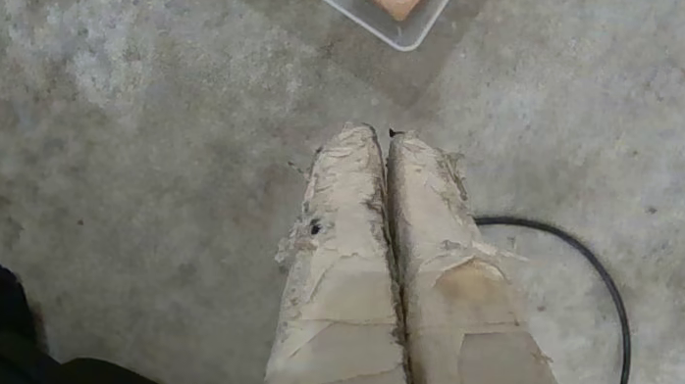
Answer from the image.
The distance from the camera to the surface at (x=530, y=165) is 49.9 cm.
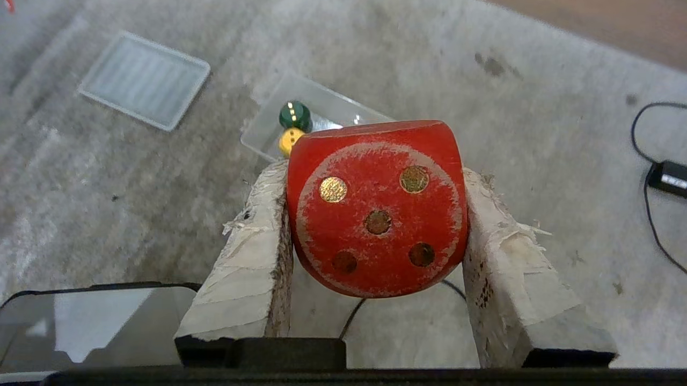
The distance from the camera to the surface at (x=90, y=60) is 83.1 cm.
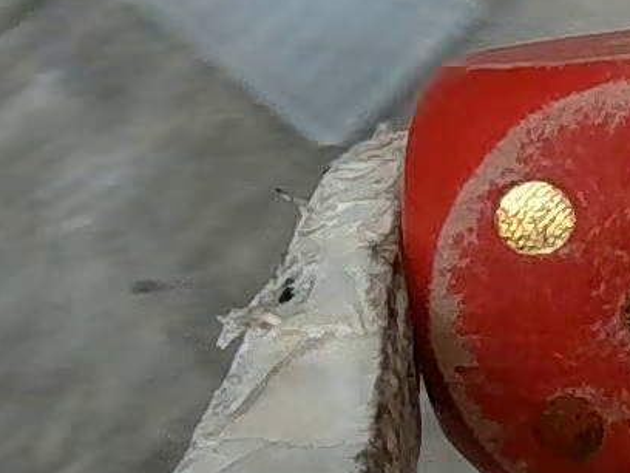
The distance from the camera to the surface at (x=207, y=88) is 87.2 cm.
